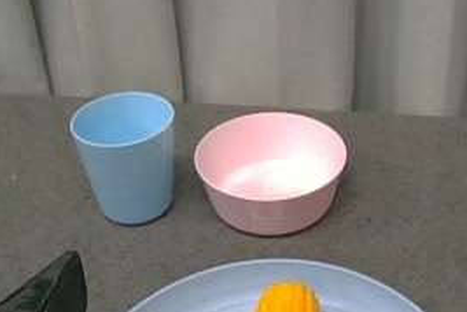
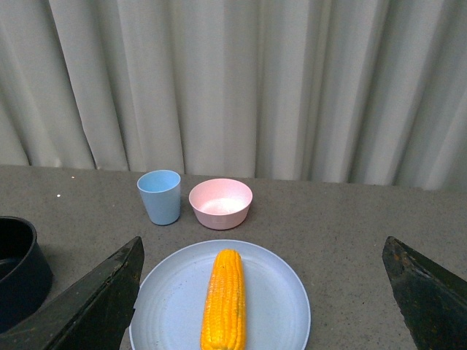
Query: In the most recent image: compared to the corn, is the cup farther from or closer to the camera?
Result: Farther.
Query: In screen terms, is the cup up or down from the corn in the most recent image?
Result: Up.
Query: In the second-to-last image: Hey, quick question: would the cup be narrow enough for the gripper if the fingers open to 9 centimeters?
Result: Yep.
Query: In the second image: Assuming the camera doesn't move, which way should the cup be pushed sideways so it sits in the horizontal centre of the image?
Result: Right.
